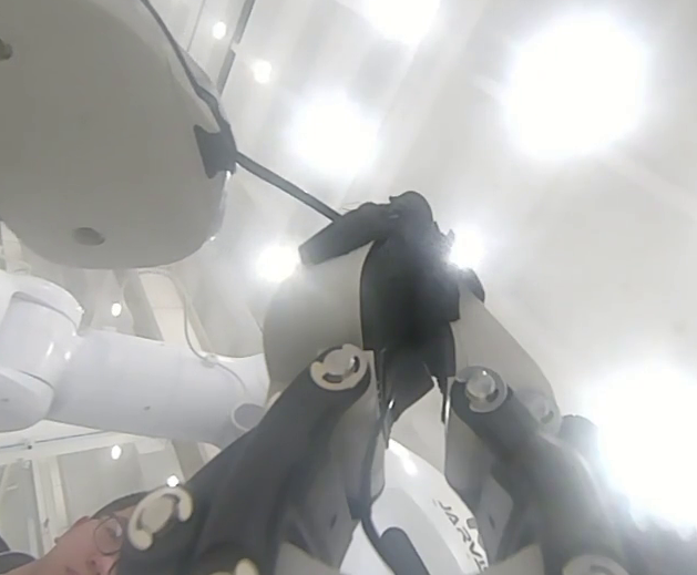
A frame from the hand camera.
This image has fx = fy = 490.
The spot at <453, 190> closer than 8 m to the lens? Yep.
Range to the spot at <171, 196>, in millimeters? 104 mm.
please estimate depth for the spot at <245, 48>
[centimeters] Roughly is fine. 637 cm.
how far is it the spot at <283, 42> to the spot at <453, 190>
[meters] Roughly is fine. 2.83 m.
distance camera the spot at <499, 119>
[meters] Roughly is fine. 5.05 m.
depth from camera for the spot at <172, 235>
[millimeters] 111 mm.
